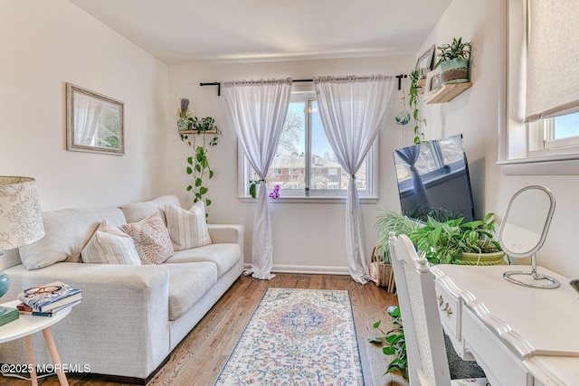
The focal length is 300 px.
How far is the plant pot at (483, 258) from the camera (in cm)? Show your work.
Opposite edges: (459, 259), (504, 258)
Real size ≈ 21.9 cm
Size in pixels = sqrt((504 - 459)^2 + (259 - 258)^2) = 45 px
Depth = focal length * real size / size in pixels = 300 * 21.9 / 45 = 146.0 cm
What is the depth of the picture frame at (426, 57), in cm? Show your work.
Opposite edges: (431, 45), (428, 72)
Real size ≈ 26.4 cm
Size in pixels = sqrt((431 - 428)^2 + (72 - 45)^2) = 27 px
Depth = focal length * real size / size in pixels = 300 * 26.4 / 27 = 293.3 cm
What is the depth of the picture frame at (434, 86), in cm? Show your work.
Opposite edges: (437, 68), (426, 102)
Real size ≈ 27.3 cm
Size in pixels = sqrt((437 - 426)^2 + (102 - 68)^2) = 36 px
Depth = focal length * real size / size in pixels = 300 * 27.3 / 36 = 227.5 cm
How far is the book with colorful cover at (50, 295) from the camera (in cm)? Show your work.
Opposite edges: (22, 304), (80, 289)
Real size ≈ 30.2 cm
Size in pixels = sqrt((80 - 22)^2 + (304 - 289)^2) = 60 px
Depth = focal length * real size / size in pixels = 300 * 30.2 / 60 = 151.0 cm
